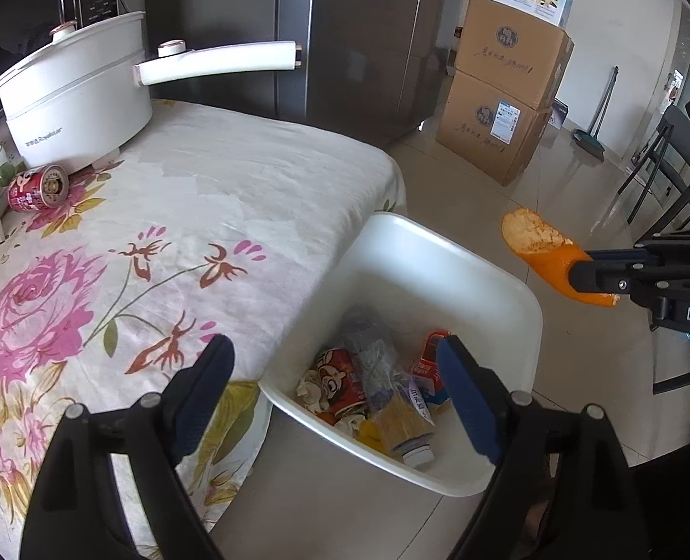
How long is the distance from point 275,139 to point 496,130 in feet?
2.702

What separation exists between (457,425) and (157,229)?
1.221ft

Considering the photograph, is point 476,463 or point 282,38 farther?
point 282,38

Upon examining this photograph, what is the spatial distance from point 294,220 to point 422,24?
75.5 cm

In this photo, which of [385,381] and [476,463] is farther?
[385,381]

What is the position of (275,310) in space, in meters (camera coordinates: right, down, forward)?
(-0.041, 0.018, 0.171)

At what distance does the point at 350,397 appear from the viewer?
358mm

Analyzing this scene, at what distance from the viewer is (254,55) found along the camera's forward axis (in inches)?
9.89

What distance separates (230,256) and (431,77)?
99.8 centimetres

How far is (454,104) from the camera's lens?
2.719 ft

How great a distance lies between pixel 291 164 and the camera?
0.262m

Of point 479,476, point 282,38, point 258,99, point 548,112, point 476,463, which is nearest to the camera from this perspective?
point 479,476

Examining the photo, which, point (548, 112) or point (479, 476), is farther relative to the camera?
point (548, 112)

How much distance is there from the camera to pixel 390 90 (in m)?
0.621

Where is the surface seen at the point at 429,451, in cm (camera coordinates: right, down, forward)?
(9.4, 19.1, 27.7)

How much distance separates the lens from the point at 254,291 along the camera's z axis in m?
0.177

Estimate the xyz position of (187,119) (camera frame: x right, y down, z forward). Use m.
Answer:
(-0.217, -0.220, 0.319)

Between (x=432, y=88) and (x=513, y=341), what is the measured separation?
0.976 m

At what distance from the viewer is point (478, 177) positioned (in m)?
0.877

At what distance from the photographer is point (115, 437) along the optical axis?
0.180 ft

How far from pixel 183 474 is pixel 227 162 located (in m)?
0.267

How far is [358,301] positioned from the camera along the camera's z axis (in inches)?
16.37

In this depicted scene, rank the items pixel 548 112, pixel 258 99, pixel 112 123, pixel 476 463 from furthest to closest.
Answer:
pixel 548 112, pixel 258 99, pixel 112 123, pixel 476 463
